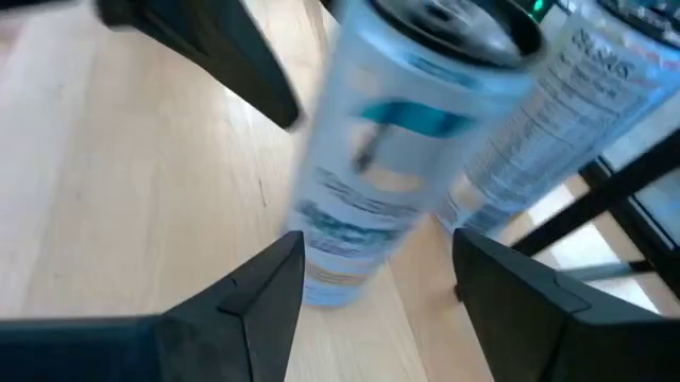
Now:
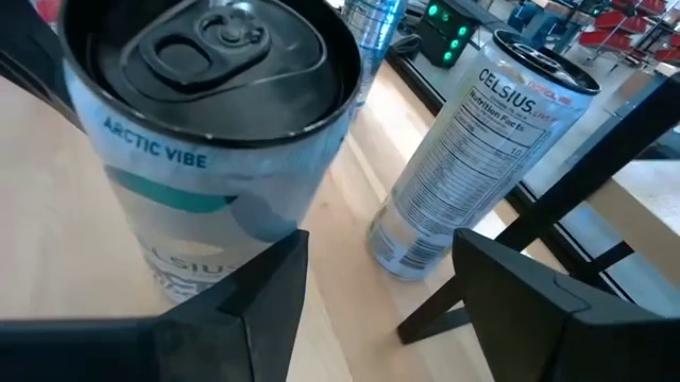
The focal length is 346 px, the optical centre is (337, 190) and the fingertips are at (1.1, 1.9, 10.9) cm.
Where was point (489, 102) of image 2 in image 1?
[580, 65]
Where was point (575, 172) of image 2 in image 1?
[660, 149]
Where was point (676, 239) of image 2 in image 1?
out of view
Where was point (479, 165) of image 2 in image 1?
[560, 131]
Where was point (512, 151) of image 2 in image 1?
[600, 117]
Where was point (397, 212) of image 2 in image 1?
[466, 177]
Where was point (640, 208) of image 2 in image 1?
out of view
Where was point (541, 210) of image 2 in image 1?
[615, 185]
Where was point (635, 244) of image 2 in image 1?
out of view
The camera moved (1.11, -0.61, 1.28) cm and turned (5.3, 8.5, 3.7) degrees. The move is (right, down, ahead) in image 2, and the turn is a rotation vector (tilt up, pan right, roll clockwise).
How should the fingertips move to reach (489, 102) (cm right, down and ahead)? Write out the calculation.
Match in image 1: (580, 65)
Lens distortion: small
Without the rotation = (580, 65) rotated by (-5.3, -8.5, -3.7) degrees = (498, 97)
Disparity in x = 498 − 489 = 9 px, too small to triangulate
Depth ≈ 16.3 cm
Right of the camera = (x − centre x) × depth ÷ focal length = (489 − 337) × 16.3 ÷ 346 = 7.2 cm
Down from the camera = (y − centre y) × depth ÷ focal length = (102 − 190) × 16.3 ÷ 346 = -4.1 cm
Offset = (right, down, depth) − fingertips = (7.2, -4.1, 16.3) − (1.1, 1.9, 10.9) = (6.1, -6.0, 5.4) cm
If I closed now, would that point be between the fingertips? no
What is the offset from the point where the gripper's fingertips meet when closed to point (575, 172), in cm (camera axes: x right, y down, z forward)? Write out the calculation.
Match in image 1: (660, 149)
Lens distortion: small
Without the rotation = (660, 149) rotated by (-5.3, -8.5, -3.7) degrees = (571, 167)
Disparity in y = 167 − 172 = -5 px, too small to triangulate
Depth ≈ 12.1 cm
Right of the camera = (x − centre x) × depth ÷ focal length = (575 − 337) × 12.1 ÷ 346 = 8.3 cm
Down from the camera = (y − centre y) × depth ÷ focal length = (172 − 190) × 12.1 ÷ 346 = -0.6 cm
Offset = (right, down, depth) − fingertips = (8.3, -0.6, 12.1) − (1.1, 1.9, 10.9) = (7.2, -2.5, 1.2) cm
If I closed now, would that point be between the fingertips? no
